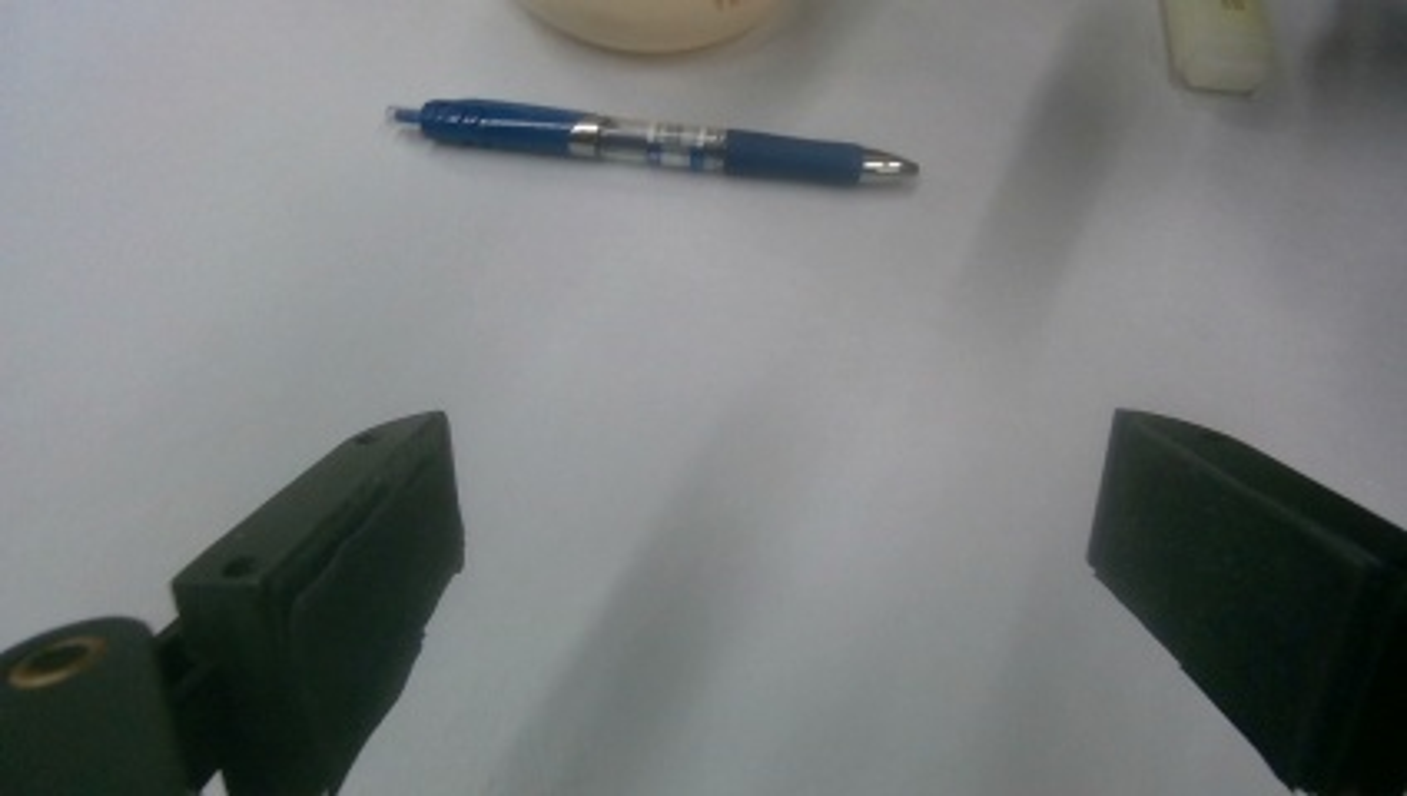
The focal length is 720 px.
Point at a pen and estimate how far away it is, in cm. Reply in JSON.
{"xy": [472, 124], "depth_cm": 20.1}
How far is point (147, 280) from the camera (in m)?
0.188
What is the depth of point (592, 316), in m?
0.187
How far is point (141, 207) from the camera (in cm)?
19.7
